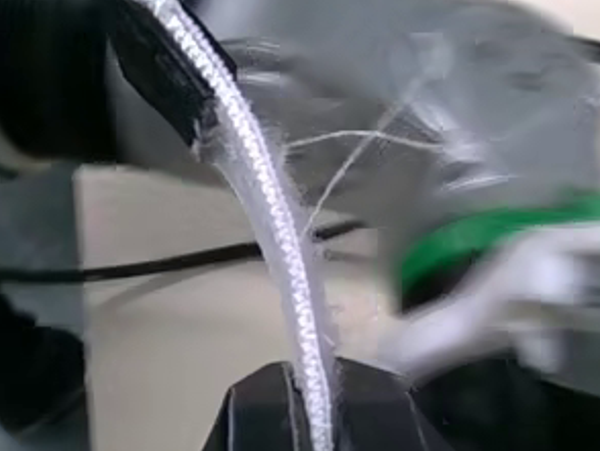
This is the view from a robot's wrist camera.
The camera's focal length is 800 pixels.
Prompt: What's the z-distance of the thin white strap seen at x=294, y=296 from the camera?
Response: about 0.081 m

Prompt: How far is it from the spot at pixel x=543, y=37 over to the thin white strap seen at x=294, y=296?
Response: about 0.130 m

Prompt: Next, the distance between the spot at pixel x=519, y=37 and the spot at pixel x=123, y=447.
Response: about 0.156 m

Prompt: Which is at a greater distance from the camera, the spot at pixel x=519, y=37 or the spot at pixel x=223, y=358?
Response: the spot at pixel x=223, y=358

Prompt: Of the spot at pixel x=235, y=407 and the spot at pixel x=135, y=256, which is a longer way from the camera?
Response: the spot at pixel x=135, y=256

Prompt: Could you estimate how far the spot at pixel x=211, y=284 is from the camera?
Response: about 0.285 m

Prompt: The spot at pixel x=123, y=447 is further than the spot at pixel x=543, y=37 by how much?
Response: about 0.045 m

